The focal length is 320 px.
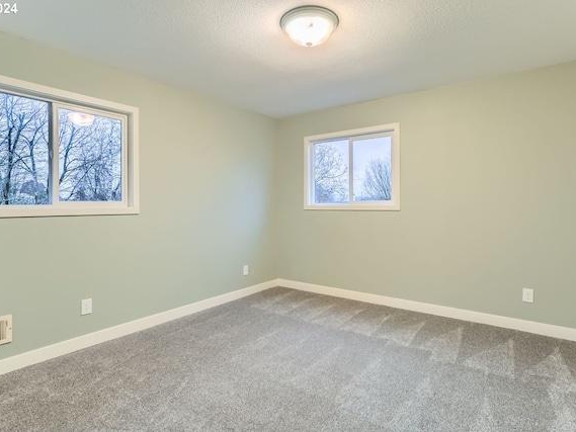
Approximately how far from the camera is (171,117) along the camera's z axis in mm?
3235

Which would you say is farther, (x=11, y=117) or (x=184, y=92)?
(x=184, y=92)

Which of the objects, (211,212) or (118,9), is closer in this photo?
(118,9)

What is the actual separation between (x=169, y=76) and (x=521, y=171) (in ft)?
10.9

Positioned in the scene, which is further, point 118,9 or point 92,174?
point 92,174

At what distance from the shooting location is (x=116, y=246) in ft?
9.32

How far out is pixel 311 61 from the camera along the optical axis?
8.64 feet

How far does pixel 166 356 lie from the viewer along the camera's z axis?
2.43 m

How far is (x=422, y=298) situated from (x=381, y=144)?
5.89ft

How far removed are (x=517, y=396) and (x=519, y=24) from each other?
2342 mm

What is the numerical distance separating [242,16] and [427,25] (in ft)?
3.98

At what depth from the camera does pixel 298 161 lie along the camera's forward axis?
4334mm

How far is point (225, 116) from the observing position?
3.79 m

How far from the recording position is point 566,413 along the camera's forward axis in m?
1.70

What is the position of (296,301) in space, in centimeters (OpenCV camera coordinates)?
(10, 102, 379)

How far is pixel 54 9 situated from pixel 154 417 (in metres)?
2.44

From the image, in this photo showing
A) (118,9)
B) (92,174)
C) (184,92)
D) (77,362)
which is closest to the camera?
(118,9)

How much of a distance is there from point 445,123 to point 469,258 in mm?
1368

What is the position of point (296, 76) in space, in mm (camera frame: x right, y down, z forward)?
(77, -1292, 2948)

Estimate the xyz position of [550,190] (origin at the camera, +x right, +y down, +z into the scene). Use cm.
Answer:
(226, -22, 269)

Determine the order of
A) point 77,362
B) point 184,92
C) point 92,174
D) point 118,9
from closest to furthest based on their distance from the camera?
point 118,9, point 77,362, point 92,174, point 184,92

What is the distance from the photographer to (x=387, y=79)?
3.01m

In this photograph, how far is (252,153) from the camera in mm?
4161
